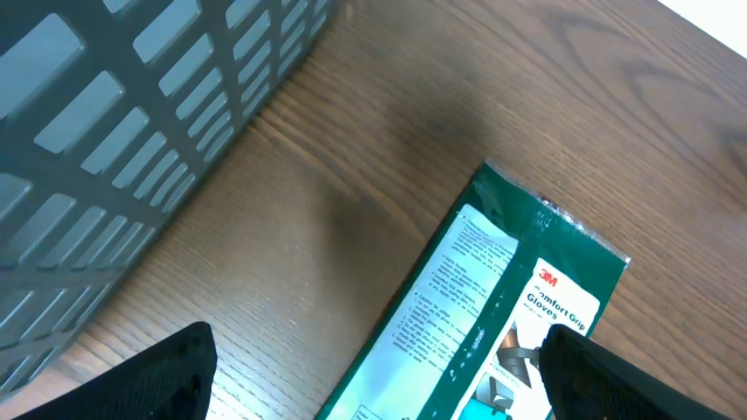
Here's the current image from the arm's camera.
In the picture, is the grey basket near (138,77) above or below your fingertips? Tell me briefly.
In the picture, the grey basket near (138,77) is above the fingertips.

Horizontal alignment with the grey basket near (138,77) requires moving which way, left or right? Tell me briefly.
Left, no doubt.

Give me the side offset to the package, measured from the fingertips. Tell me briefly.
Close to 4.1 inches to the right.

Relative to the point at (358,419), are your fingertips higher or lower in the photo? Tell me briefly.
In the photo, the fingertips appear higher than the point at (358,419).

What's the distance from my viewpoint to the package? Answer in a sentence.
I'd estimate 11.0 inches.

